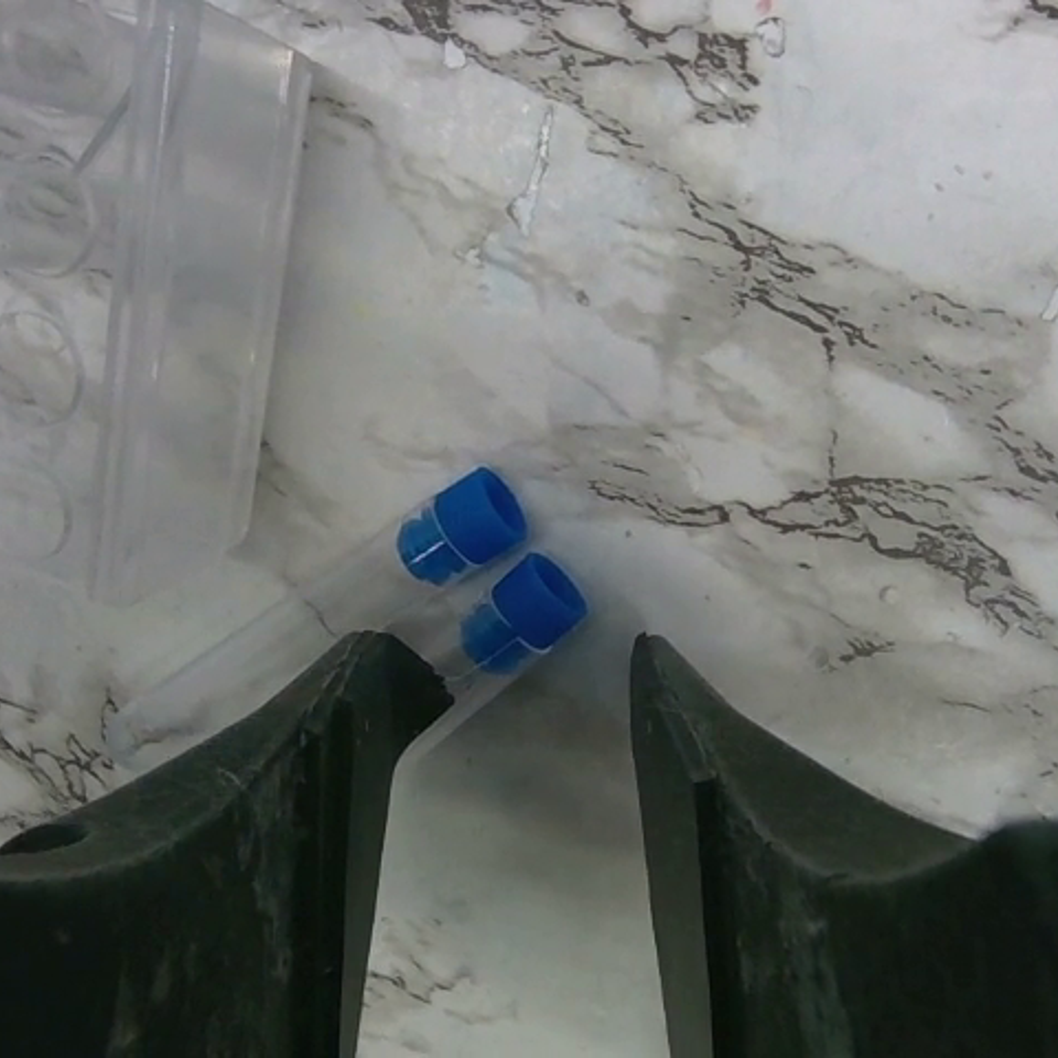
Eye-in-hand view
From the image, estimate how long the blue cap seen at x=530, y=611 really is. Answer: 1.9 centimetres.
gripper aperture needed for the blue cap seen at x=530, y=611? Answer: 1.2 centimetres.
